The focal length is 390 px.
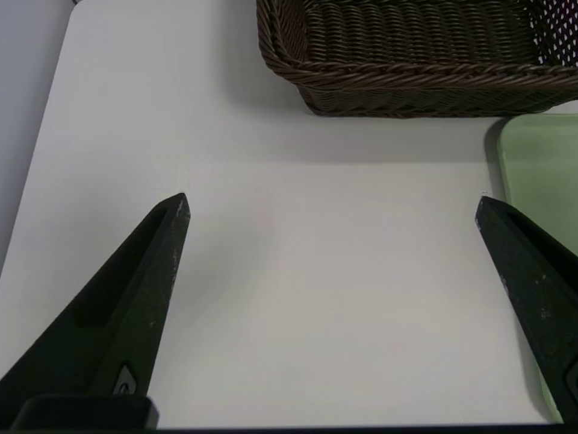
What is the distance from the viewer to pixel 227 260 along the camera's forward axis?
12.78 inches

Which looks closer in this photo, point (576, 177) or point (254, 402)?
point (254, 402)

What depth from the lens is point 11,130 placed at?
355mm

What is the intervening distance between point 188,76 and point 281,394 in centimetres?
30.7

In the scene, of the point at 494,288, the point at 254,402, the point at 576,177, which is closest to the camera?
the point at 254,402

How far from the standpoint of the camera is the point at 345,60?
38.1 centimetres

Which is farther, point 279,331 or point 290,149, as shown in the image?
point 290,149

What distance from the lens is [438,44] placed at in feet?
1.260

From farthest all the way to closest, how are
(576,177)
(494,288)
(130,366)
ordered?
(576,177) > (494,288) > (130,366)

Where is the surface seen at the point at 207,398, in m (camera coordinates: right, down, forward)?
(-0.060, 0.134, 0.287)

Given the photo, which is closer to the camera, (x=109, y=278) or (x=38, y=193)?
(x=109, y=278)

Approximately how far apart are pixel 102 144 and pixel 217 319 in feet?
0.657

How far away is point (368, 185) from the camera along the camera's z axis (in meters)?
0.343

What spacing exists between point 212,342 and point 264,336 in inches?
1.58

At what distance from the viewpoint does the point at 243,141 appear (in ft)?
1.195

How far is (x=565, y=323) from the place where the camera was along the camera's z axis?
81 millimetres

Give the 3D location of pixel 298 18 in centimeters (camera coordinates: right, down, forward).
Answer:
(0.9, -18.8, 36.7)

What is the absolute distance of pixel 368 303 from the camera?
30.6 centimetres

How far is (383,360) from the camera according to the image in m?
0.291

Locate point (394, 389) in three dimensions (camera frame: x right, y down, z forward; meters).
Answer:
(0.079, 0.128, 0.283)

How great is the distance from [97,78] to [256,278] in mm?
265
